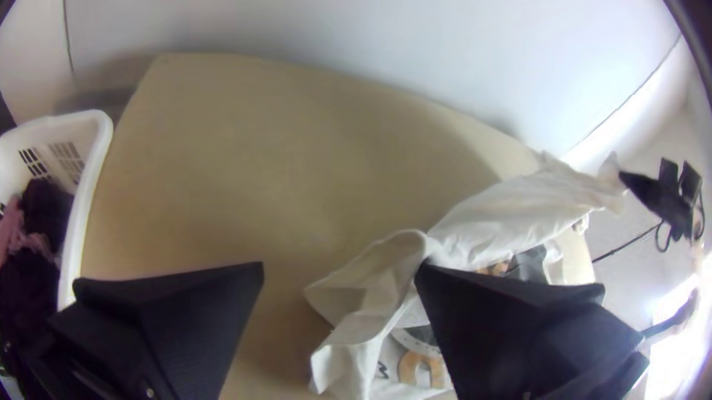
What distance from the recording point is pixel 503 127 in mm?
726

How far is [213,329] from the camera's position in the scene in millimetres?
66

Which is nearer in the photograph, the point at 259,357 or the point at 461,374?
the point at 461,374

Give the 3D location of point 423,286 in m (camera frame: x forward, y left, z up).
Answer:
(0.095, -0.034, -0.033)

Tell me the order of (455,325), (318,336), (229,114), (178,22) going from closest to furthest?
(455,325)
(318,336)
(229,114)
(178,22)

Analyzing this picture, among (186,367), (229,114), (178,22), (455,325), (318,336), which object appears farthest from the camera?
(178,22)

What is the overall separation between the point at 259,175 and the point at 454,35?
51.6 centimetres

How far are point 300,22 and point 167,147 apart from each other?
0.358 meters

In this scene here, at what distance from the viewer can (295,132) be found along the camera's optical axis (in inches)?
12.24

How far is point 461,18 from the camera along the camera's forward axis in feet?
1.287

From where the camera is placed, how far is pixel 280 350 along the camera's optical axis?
197 mm

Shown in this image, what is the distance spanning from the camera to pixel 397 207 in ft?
1.031

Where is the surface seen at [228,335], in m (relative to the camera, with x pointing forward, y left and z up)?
(0.074, 0.037, -0.045)

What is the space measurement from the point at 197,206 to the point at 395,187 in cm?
23.8

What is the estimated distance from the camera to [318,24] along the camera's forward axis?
415 millimetres

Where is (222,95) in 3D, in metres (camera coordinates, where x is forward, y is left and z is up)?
(0.299, 0.156, 0.149)

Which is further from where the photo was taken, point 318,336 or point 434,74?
point 434,74

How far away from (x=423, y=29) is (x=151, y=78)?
1.705ft

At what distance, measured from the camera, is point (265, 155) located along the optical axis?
28.1 centimetres

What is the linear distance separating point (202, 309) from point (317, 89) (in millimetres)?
368

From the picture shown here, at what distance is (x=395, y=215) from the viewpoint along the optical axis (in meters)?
0.307

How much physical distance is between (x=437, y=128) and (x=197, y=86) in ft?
1.340

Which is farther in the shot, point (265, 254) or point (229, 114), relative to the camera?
point (229, 114)
